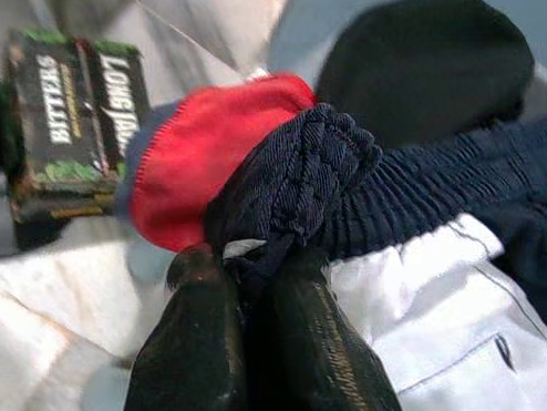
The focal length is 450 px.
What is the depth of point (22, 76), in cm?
59.1
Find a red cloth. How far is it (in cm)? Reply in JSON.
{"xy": [200, 145], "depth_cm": 13.1}
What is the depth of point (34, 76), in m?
0.598
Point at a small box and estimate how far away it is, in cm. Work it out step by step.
Location: (78, 99)
Edge pixels: (75, 215), (77, 39)
Size in pixels = √((77 − 75)² + (215 − 39)²) = 176 px
Real size ≈ 25.4 cm
Depth = focal length × real size / size in pixels = 450 × 25.4 / 176 = 64.9 cm
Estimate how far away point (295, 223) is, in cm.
8.1
